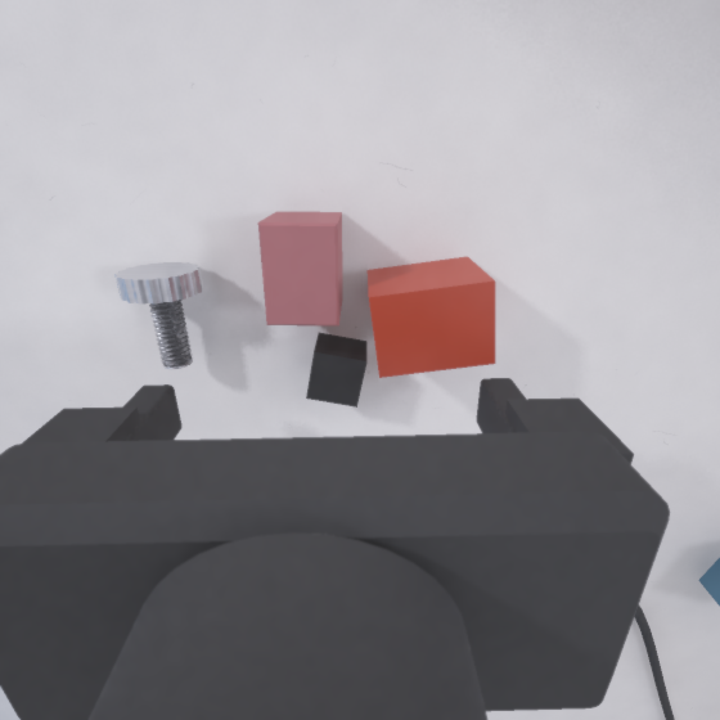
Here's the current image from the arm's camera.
- How far are the gripper fingertips from the bolt? (in cm)
- 6.9 centimeters
- How much reach is still needed along the approach axis to get level with the block @ 337,369? (in cm)
- 1.6 centimeters
- What's the left-right separation from the fingertips to the block @ 337,369? (in cm)
- 0.3 centimeters to the right
- How much do the fingers need to go left or right to get in line with the block @ 302,268? (in cm)
- 0.7 centimeters to the left
- Give me the depth of the block @ 432,316. (in cm)
- 14.0 centimeters
- In gripper coordinates, how is point 662,162 offset from the fingertips? (in cm)
- 12.1 centimeters to the right, 7.9 centimeters up and 3.4 centimeters forward
- Would the hand remain short of point 89,223 following a 2.2 centimeters forward move along its axis? True or false?
- True
